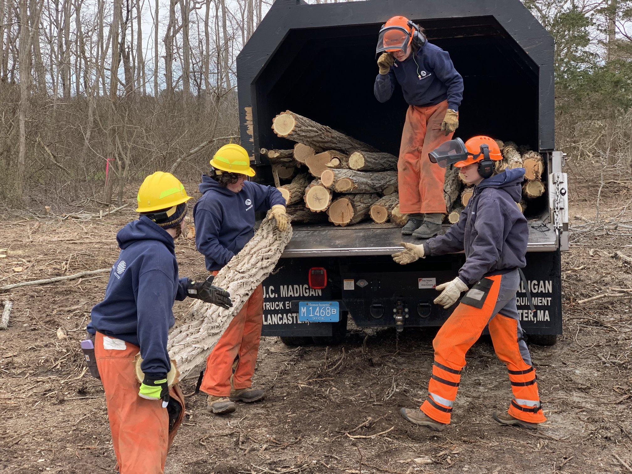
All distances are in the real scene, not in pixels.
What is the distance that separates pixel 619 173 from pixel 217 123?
10.1 meters

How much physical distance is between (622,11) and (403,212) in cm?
1262

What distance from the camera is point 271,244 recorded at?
4.17 m

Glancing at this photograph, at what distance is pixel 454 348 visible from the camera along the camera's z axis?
3.48 metres

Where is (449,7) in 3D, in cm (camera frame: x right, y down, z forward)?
(100, -173, 448)

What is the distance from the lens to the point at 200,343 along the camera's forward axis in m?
3.19

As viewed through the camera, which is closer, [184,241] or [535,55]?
[535,55]

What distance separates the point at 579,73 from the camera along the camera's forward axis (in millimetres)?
13203

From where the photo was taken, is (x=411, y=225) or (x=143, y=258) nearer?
(x=143, y=258)

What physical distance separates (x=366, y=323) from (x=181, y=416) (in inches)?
75.4

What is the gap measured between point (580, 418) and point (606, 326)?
2054 millimetres

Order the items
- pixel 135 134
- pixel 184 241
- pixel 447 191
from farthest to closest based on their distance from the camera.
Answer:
1. pixel 135 134
2. pixel 184 241
3. pixel 447 191

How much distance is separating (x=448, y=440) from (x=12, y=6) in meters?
18.6

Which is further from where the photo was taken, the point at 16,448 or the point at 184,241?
the point at 184,241

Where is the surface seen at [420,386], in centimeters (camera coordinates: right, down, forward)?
(77, 110, 439)

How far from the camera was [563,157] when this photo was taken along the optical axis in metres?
4.32

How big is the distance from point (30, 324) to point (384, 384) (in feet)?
12.3

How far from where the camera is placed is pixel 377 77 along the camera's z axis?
4.93 metres

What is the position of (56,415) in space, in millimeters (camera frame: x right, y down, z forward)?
(-1756, 1211, 4039)

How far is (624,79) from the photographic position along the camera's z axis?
42.8 feet

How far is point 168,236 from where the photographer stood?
8.77 ft

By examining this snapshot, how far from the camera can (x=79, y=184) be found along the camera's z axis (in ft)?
45.9

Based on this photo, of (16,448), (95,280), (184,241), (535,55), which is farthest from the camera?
(184,241)
